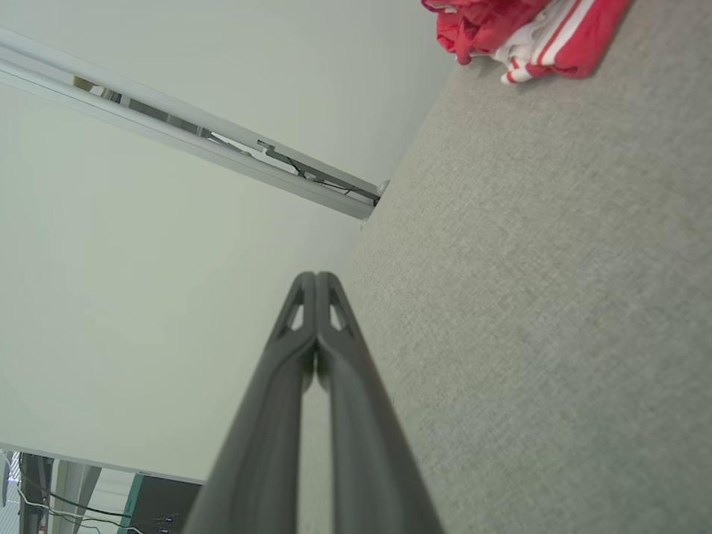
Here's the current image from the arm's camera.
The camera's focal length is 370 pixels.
The surface at 469,205 — depth?
A: 16.0 centimetres B: 25.9 centimetres
B: 25.9 centimetres
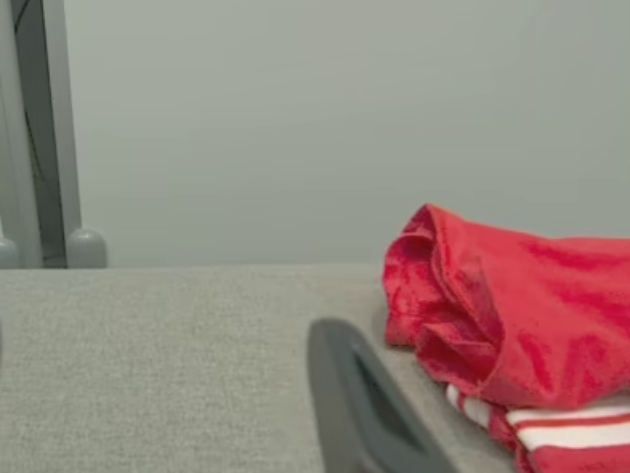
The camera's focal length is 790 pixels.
The surface at 382,411 — depth?
A: 5.3 centimetres B: 9.2 centimetres
B: 9.2 centimetres
